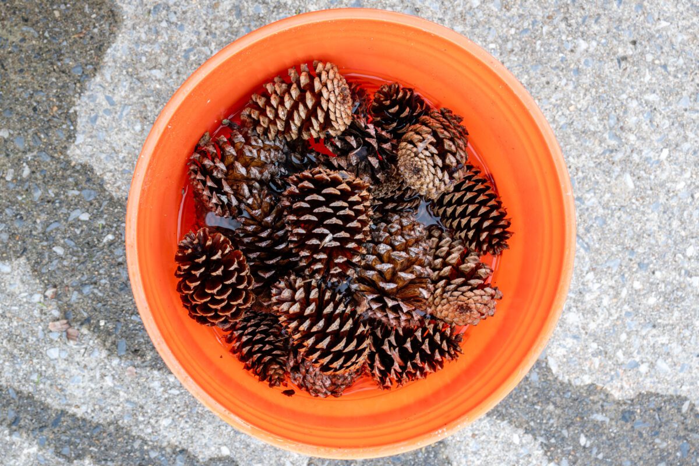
How wide is the dark brown pine cone at [395, 272], so I know how far to open the claw?
5 cm
Does the pile of pine cones fit in 17 cm of space side to side?
no
Check which of the pile of pine cones and the orange bucket is farther from the camera.
the orange bucket
What's the pine cone at [328, 222]'s width?
6 cm
For my lab report, what is the width of the orange bucket?
33 cm
